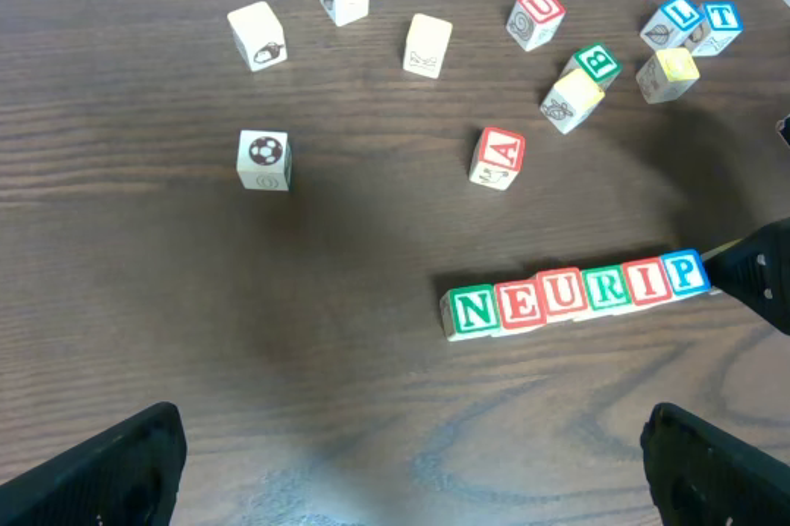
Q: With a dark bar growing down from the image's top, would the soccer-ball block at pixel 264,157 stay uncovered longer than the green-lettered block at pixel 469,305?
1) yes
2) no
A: 2
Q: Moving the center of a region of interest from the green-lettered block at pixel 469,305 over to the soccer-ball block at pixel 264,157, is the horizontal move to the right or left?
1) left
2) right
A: 1
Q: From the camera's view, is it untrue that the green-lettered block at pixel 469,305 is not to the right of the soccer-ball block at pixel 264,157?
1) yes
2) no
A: 1
